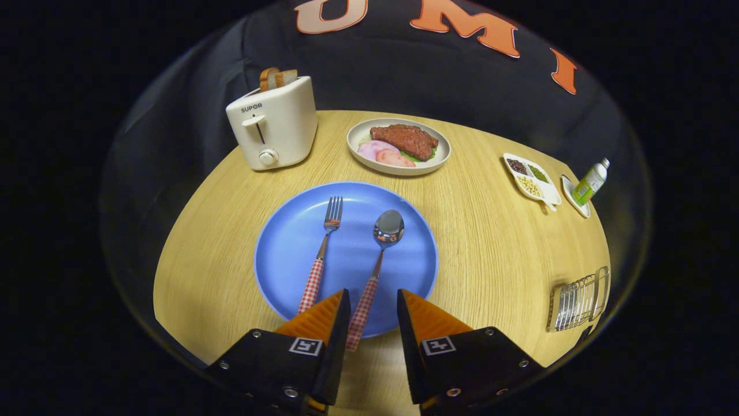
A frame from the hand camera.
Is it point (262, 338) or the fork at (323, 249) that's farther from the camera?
the fork at (323, 249)
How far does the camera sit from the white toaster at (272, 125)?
~22.7 centimeters
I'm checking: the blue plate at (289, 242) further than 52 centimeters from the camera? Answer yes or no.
no
